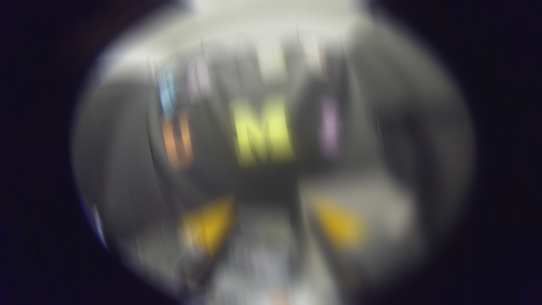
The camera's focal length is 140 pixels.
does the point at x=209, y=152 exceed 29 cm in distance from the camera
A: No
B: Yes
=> B: Yes
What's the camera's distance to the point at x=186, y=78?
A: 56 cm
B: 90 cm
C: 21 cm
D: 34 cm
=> D: 34 cm
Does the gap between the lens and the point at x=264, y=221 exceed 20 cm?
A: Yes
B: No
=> A: Yes
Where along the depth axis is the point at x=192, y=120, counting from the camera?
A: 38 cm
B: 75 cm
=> A: 38 cm
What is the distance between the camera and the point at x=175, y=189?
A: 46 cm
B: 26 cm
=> A: 46 cm
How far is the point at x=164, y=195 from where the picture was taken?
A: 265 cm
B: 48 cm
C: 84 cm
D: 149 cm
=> B: 48 cm
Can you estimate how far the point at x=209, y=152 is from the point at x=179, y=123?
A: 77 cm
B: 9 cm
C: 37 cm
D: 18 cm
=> D: 18 cm
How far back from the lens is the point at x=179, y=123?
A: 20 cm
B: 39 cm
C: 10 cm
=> B: 39 cm
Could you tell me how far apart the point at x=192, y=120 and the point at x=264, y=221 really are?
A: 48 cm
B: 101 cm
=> A: 48 cm
